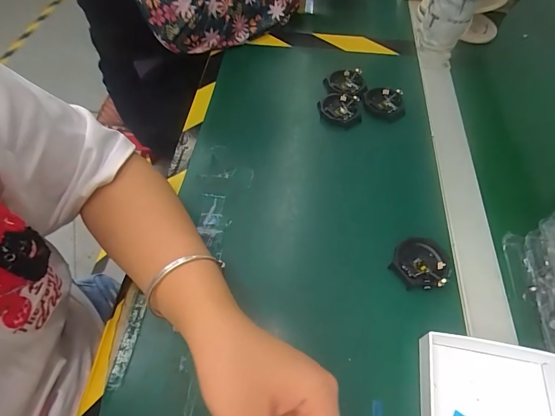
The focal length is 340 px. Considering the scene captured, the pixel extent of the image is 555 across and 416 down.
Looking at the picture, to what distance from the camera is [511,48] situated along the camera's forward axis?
37.30 inches

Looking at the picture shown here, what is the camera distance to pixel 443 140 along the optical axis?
594 mm

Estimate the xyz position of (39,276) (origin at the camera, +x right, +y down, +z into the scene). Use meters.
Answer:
(-0.167, 0.048, 0.241)

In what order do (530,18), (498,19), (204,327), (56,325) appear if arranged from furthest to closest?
(530,18), (498,19), (56,325), (204,327)

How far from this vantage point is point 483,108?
1.148 metres

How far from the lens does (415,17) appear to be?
557 millimetres

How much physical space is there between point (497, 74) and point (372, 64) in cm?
75.1

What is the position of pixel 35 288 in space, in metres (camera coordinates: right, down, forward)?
(-0.170, 0.057, 0.241)

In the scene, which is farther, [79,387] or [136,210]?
[79,387]

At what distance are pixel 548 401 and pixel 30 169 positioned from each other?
1.368 ft

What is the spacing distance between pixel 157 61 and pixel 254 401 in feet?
1.931

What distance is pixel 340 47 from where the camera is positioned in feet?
1.703

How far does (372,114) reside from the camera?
0.435m

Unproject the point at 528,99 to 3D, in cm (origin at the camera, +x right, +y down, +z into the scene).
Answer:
(79.2, -34.2, 108.4)

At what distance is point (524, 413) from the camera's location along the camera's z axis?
25.8 cm

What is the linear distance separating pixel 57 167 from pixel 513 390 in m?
0.393

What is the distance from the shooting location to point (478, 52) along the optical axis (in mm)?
960

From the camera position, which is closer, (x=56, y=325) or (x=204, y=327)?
(x=204, y=327)

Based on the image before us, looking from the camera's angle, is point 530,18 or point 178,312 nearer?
point 178,312

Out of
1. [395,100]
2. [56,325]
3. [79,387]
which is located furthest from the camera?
[395,100]

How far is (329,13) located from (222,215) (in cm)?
46.6

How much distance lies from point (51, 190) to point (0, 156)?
0.050m

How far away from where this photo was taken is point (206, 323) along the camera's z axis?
21.9 cm
